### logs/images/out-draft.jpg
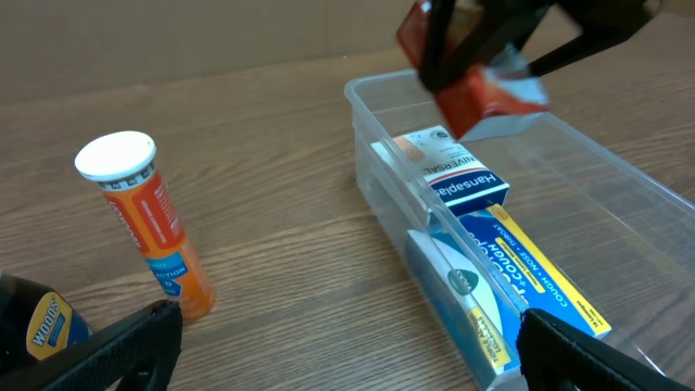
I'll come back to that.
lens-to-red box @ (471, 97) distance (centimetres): 18.5
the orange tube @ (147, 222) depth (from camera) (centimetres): 18.0
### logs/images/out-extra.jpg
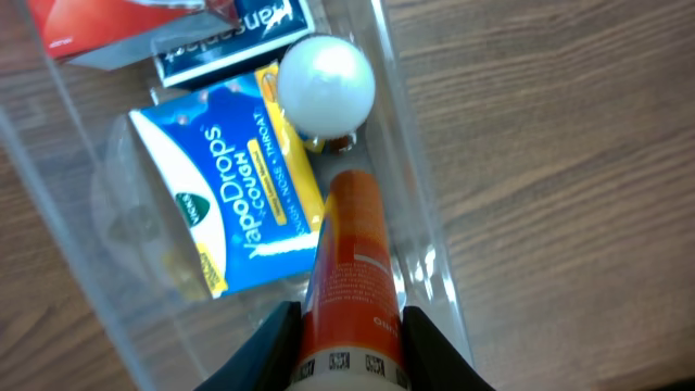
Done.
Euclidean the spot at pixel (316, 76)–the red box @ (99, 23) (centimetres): 10.0
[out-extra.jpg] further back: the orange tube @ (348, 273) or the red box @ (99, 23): red box
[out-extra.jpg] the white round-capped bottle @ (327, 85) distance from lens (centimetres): 10.4
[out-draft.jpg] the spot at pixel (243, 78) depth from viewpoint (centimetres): 53.8
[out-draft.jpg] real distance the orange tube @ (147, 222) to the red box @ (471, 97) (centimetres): 18.0
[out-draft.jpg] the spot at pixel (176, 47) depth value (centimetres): 51.2
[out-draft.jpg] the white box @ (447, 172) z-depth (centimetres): 29.4
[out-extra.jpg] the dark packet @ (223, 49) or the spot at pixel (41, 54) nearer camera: dark packet @ (223, 49)
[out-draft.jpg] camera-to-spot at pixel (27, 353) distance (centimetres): 17.1
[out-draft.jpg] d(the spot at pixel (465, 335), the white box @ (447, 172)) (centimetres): 13.0
